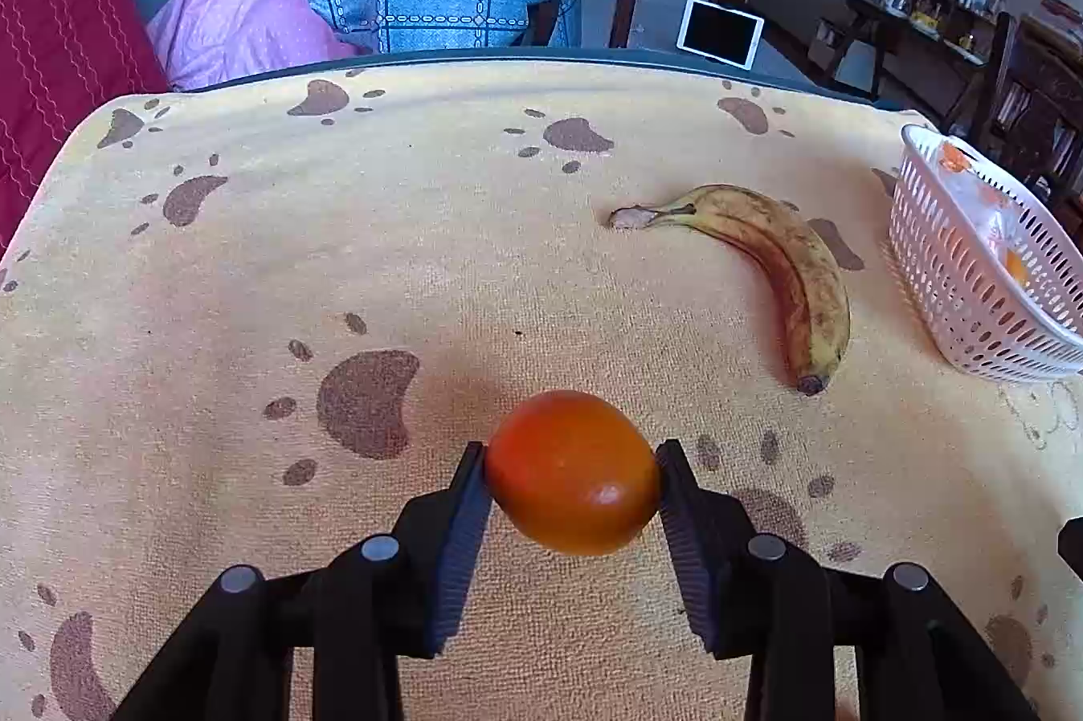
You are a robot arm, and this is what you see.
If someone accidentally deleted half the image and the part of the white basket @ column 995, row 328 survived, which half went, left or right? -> left
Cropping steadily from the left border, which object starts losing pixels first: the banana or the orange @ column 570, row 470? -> the orange
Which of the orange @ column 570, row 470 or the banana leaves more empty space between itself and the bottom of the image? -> the banana
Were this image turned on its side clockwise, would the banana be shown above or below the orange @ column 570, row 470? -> below
